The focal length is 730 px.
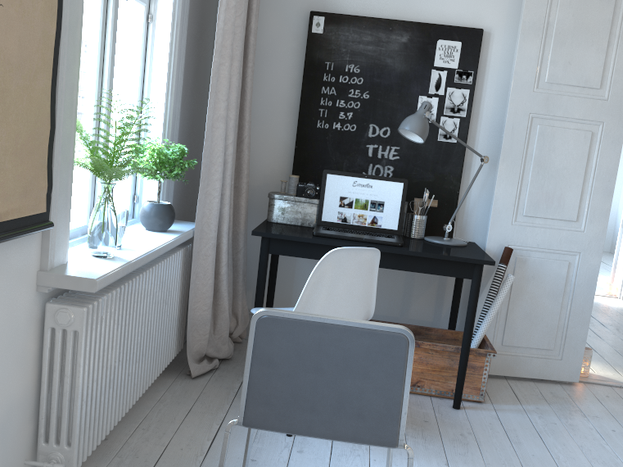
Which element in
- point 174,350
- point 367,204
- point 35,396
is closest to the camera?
point 35,396

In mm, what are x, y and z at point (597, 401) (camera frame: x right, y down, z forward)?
(1549, 913, 3932)

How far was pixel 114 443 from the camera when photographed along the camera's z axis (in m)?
2.74

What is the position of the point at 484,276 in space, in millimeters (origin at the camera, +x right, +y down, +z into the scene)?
(956, 239, 4026)

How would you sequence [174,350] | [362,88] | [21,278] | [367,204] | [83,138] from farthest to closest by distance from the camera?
1. [362,88]
2. [367,204]
3. [174,350]
4. [83,138]
5. [21,278]

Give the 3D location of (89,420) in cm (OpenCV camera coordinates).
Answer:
(-73, 62, 237)

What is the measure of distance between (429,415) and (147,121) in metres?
1.90

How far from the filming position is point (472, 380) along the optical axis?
3.67 m

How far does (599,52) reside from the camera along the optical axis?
390cm

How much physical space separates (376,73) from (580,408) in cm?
210

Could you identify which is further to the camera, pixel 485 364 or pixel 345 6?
pixel 345 6

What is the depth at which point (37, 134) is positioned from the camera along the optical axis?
1.97 m

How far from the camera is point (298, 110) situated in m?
4.16

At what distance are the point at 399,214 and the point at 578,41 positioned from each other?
1.32 m

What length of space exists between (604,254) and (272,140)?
7.97m

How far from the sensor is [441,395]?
369cm

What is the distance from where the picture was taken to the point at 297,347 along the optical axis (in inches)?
73.7

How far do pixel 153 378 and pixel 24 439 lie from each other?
0.94 m

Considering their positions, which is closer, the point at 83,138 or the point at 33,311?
the point at 33,311

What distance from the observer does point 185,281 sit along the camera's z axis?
11.5ft

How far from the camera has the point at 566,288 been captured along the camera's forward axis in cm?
408

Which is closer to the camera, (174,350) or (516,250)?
(174,350)

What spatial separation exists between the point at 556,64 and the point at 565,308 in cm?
134
